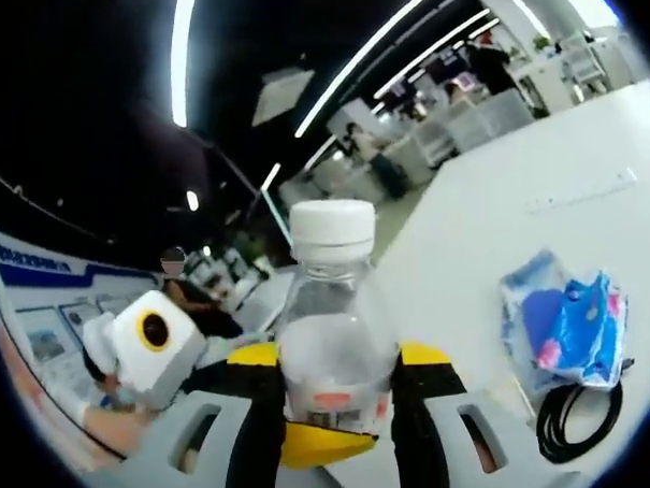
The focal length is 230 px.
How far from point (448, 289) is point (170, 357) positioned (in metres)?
0.43

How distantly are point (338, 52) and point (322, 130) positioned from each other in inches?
65.96

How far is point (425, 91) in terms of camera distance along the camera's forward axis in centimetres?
251.5

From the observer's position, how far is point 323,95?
3.51 meters

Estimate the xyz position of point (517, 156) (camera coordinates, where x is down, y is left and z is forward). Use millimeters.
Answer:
(-279, -610, 491)

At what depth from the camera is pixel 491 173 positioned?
0.56m

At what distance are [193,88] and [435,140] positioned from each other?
9.971ft

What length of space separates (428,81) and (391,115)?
2.932ft

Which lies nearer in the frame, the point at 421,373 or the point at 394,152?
the point at 421,373

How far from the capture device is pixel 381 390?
8.1 centimetres

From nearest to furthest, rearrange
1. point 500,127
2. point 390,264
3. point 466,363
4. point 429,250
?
point 466,363 < point 429,250 < point 390,264 < point 500,127

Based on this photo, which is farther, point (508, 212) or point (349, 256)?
point (508, 212)

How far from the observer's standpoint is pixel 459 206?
1.911ft

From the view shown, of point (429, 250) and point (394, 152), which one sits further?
point (394, 152)

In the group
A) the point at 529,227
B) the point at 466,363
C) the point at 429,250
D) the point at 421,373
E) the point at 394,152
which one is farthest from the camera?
the point at 394,152

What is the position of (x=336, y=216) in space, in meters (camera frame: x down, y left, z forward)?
(-0.009, -0.004, 0.073)

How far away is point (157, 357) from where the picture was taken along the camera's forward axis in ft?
0.34

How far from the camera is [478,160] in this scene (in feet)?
2.31

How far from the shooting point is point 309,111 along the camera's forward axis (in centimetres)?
377.4

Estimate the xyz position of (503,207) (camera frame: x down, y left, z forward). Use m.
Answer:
(-0.084, -0.418, 0.411)

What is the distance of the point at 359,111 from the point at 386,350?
422.0cm

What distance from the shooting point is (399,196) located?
11.843 ft
